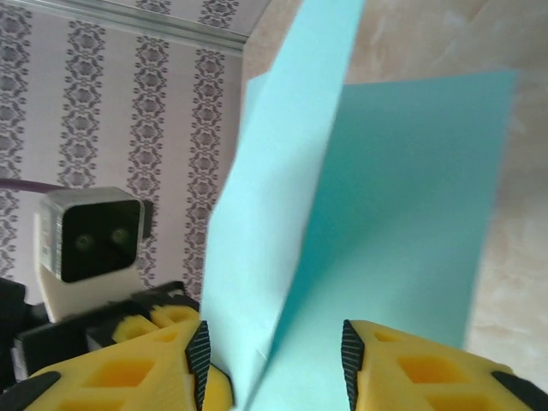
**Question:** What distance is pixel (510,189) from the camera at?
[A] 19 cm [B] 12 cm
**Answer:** [A]

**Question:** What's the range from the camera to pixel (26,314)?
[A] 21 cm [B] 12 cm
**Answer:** [A]

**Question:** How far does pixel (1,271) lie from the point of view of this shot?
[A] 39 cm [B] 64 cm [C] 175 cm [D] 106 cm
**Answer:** [B]

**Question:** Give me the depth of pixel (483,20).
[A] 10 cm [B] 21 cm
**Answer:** [B]

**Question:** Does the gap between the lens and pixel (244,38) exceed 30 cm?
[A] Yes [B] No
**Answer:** [A]

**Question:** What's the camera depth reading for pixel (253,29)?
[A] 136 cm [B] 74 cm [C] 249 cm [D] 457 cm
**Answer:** [B]

